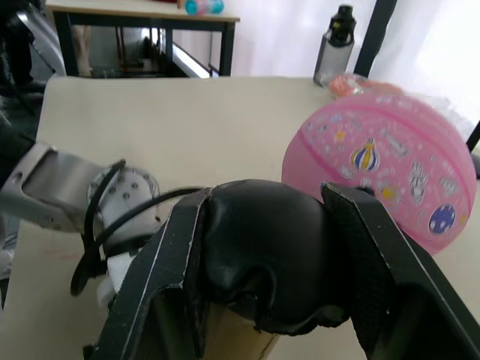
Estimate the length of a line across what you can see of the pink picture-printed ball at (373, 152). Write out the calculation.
True size ≈ 14.6 cm
Edges: (306, 120), (472, 200)
Apparent size = √((472 - 306)² + (200 - 120)²) = 184 px
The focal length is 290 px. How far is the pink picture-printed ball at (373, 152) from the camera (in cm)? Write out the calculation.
Depth = focal length × true size / apparent size = 290 × 14.6 / 184 = 23.0 cm
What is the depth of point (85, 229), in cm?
21.8
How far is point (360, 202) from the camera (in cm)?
7.2
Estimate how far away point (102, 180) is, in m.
0.230
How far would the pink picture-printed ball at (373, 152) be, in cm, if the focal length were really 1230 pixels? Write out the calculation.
Depth = focal length × true size / apparent size = 1230 × 14.6 / 184 = 97.6 cm
